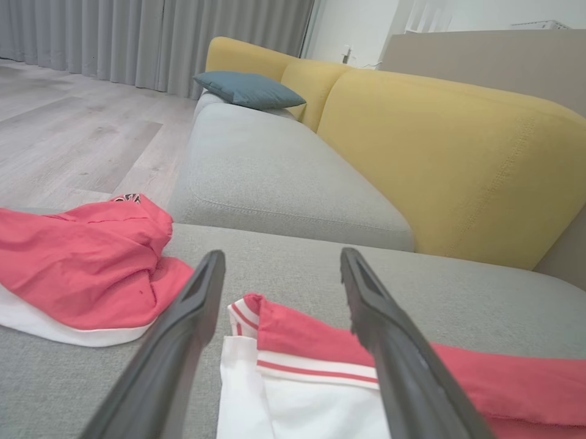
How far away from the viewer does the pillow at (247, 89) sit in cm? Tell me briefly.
The camera is 158 cm from the pillow at (247, 89).
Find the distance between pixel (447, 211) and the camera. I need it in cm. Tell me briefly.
About 71 cm from the camera.
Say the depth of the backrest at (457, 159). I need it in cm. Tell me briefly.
Roughly 70 cm from the viewpoint.
